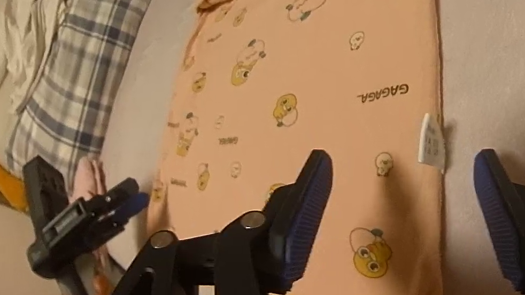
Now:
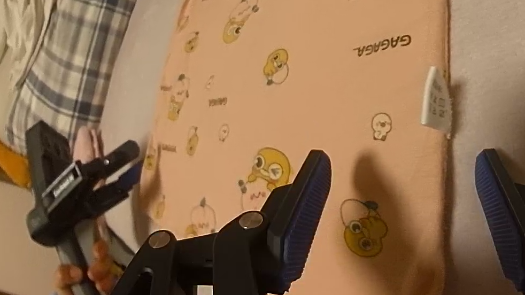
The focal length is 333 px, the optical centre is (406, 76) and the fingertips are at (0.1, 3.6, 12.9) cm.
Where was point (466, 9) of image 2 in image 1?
[456, 61]
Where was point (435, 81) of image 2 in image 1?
[430, 125]
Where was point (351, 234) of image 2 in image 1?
[360, 259]
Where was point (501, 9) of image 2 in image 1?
[487, 60]
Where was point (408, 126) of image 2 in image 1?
[407, 164]
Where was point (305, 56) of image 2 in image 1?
[313, 102]
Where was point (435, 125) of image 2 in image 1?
[430, 162]
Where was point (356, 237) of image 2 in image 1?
[364, 260]
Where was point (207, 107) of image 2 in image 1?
[217, 145]
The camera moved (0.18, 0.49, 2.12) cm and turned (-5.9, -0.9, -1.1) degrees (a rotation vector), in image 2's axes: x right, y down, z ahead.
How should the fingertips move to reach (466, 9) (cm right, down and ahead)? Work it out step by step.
Same point in image 1: (456, 61)
Lens distortion: too large to triangulate
Depth ~ 14.0 cm
Right of the camera = (x - centre x) * depth / focal length = (466 - 406) * 14.0 / 333 = 2.5 cm
Down from the camera = (y - centre y) * depth / focal length = (9 - 76) * 14.0 / 333 = -2.8 cm
From the fingertips = (right, down, depth) - fingertips = (2.5, -2.8, 14.0) - (0.1, 3.6, 12.9) = (2.4, -6.4, 1.1) cm
Between the fingers? no
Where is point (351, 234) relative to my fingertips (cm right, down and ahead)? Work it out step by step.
Same point in image 1: (360, 259)
Lens distortion: too large to triangulate
Depth ~ 12.9 cm
Right of the camera ~ -2.3 cm
Down from the camera ~ 6.8 cm
From the fingertips = (right, down, depth) - fingertips = (-2.3, 6.8, 12.9) - (0.1, 3.6, 12.9) = (-2.4, 3.2, 0.0) cm
Between the fingers? no
